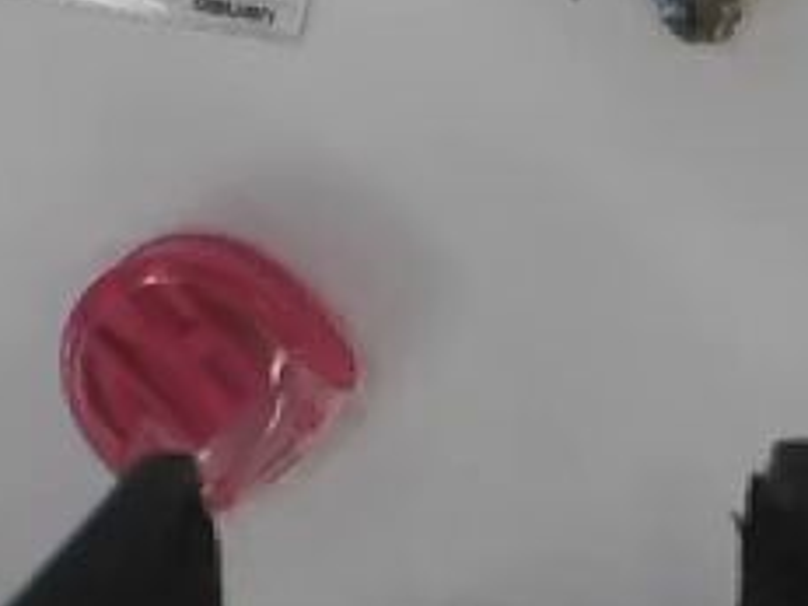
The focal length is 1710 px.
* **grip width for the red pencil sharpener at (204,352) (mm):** 39
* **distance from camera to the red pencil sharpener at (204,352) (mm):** 258
